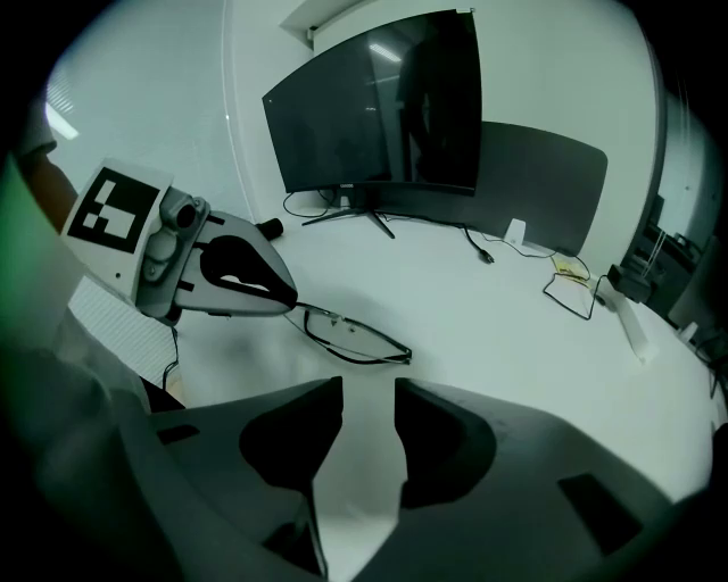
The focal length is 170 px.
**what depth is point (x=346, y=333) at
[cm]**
19 cm

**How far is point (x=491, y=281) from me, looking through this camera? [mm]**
233 mm

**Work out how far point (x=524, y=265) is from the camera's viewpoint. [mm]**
262 mm

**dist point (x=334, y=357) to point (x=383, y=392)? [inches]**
2 in

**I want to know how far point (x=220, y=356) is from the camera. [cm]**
17 cm

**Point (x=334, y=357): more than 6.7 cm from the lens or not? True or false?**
true

